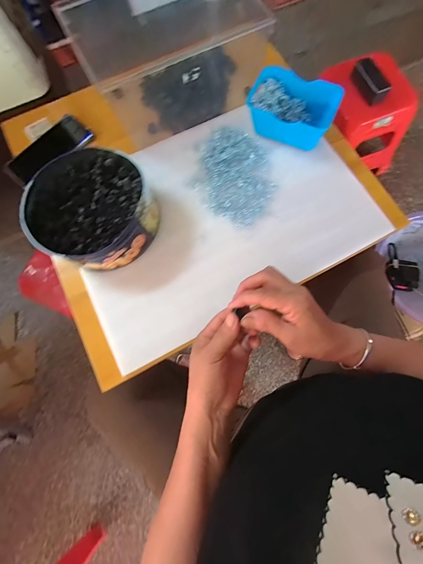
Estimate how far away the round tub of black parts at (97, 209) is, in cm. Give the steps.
Edges: (18, 210), (159, 209)
Real size ≈ 23.2 cm
Size in the image = √((159 - 18)² + (210 - 209)²) = 141 px
Focal length ≈ 260 px
Depth = focal length × real size / size in the image = 260 × 23.2 / 141 = 42.8 cm
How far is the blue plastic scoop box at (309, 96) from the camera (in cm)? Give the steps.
Edges: (248, 93), (333, 121)
Real size ≈ 16.4 cm
Size in the image = √((333 - 248)² + (121 - 93)²) = 89 px
Depth = focal length × real size / size in the image = 260 × 16.4 / 89 = 47.9 cm
